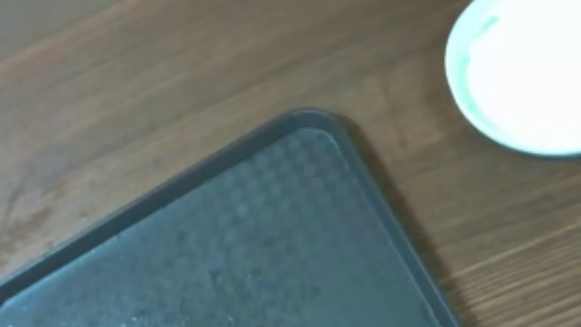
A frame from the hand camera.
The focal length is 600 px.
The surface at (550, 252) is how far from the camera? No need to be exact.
42 centimeters

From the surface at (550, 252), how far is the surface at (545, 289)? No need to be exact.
3 centimeters

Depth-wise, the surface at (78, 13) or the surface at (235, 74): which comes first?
The surface at (235, 74)

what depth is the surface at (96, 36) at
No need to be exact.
78 centimeters

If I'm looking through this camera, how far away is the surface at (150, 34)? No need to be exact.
74 centimeters

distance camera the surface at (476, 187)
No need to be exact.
47 centimeters

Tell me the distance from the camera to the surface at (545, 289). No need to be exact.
41 centimeters

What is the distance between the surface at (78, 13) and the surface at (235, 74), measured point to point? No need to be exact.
26 centimeters

